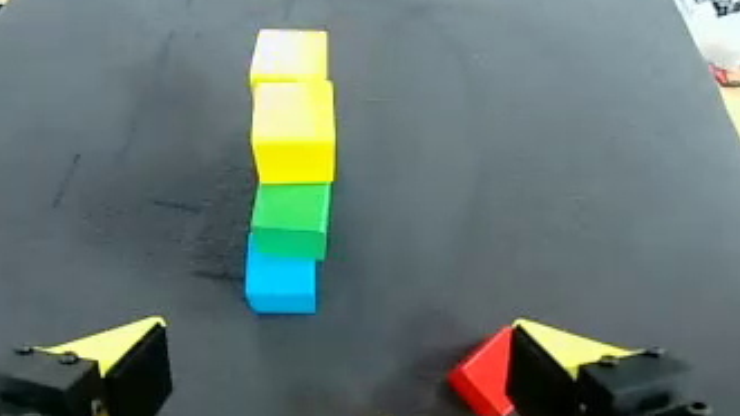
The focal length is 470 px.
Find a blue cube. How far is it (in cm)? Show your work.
Pixel: (278, 280)
Opposite edges: (246, 273), (315, 277)
Size in pixels = √((315 - 246)² + (277 - 273)²) = 69 px
Physical size ≈ 3.1 cm
Distance = focal length × physical size / size in pixels = 470 × 3.1 / 69 = 21.1 cm
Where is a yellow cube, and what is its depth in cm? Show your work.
Pixel: (293, 124)
Opposite edges: (292, 83), (292, 182)
Size in pixels = 182 - 83 = 99 px
Physical size ≈ 3.9 cm
Distance = focal length × physical size / size in pixels = 470 × 3.9 / 99 = 18.5 cm
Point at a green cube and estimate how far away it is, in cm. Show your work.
Pixel: (293, 211)
Opposite edges: (253, 221), (327, 221)
Size in pixels = 327 - 253 = 74 px
Physical size ≈ 3.0 cm
Distance = focal length × physical size / size in pixels = 470 × 3.0 / 74 = 19.1 cm
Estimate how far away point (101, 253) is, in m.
0.236
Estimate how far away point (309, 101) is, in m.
0.182
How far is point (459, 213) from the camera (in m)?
0.256
